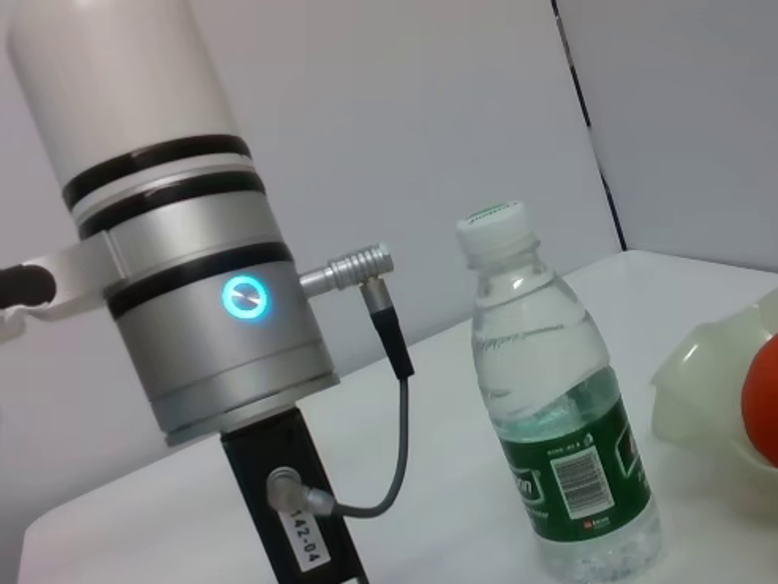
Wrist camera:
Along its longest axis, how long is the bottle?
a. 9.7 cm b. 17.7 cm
b. 17.7 cm
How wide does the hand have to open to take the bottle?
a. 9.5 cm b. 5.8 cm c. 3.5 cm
b. 5.8 cm
